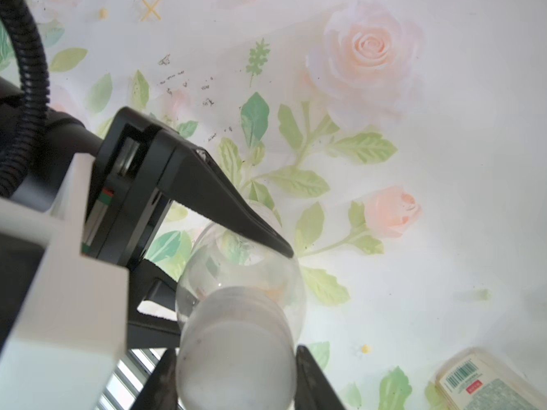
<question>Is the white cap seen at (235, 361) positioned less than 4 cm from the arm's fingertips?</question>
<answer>yes</answer>
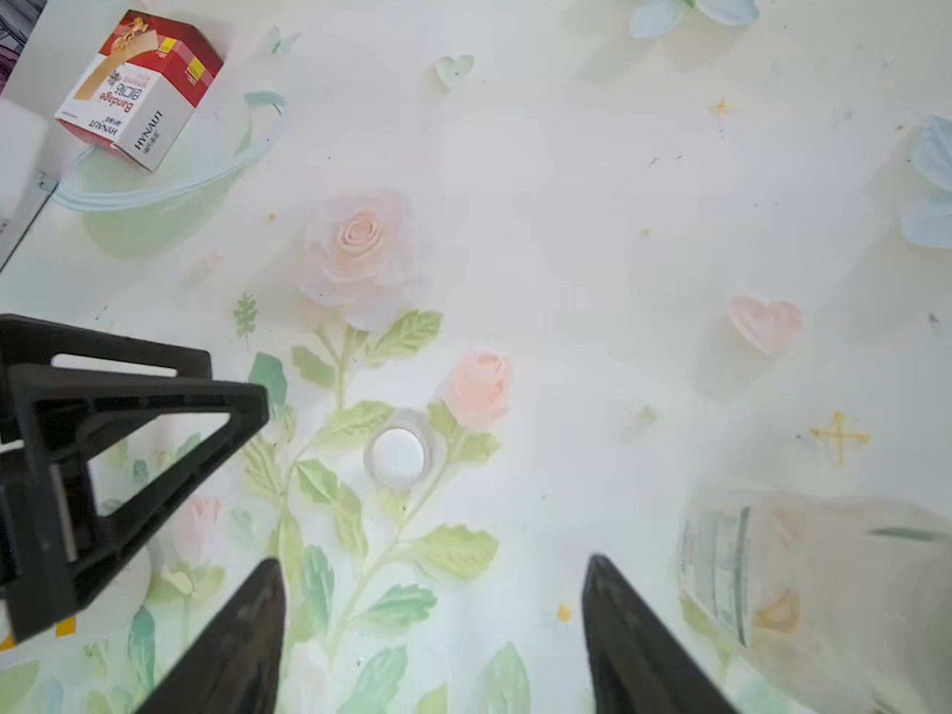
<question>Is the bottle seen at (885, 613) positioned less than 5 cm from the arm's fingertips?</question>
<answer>no</answer>
